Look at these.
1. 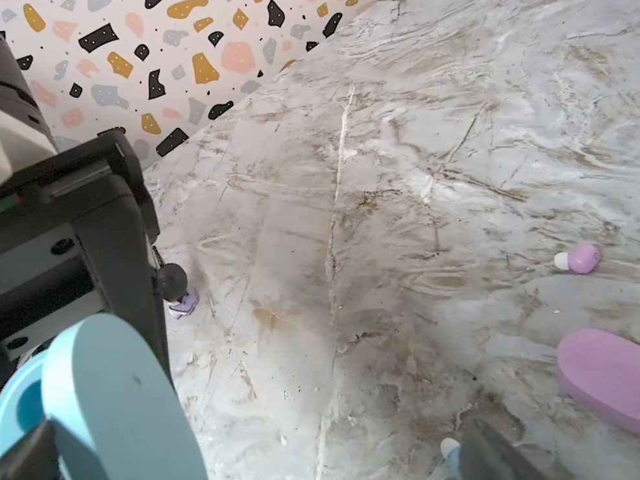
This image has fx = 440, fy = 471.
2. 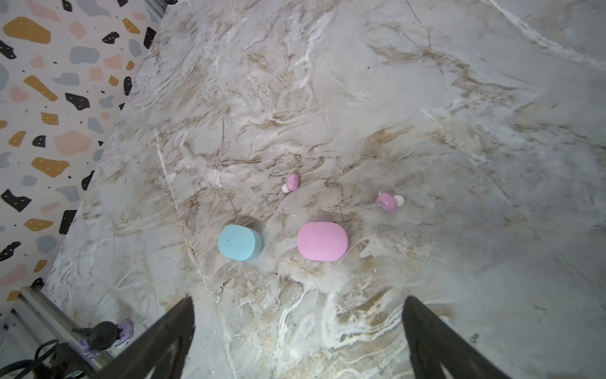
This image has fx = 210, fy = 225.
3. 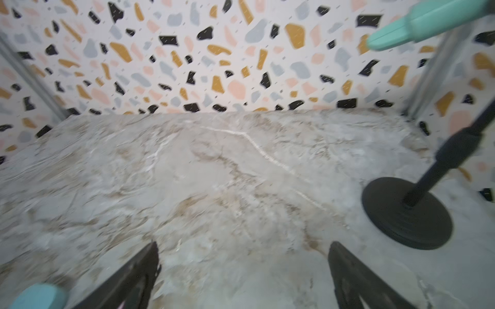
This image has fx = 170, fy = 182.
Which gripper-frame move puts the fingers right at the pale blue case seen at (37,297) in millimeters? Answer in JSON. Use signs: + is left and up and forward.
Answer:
{"left_mm": 273, "up_mm": -178, "forward_mm": 67}
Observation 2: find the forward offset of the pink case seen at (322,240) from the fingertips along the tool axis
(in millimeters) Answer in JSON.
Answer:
{"result_mm": 125}
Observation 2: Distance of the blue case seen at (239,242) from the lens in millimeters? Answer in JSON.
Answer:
{"result_mm": 276}
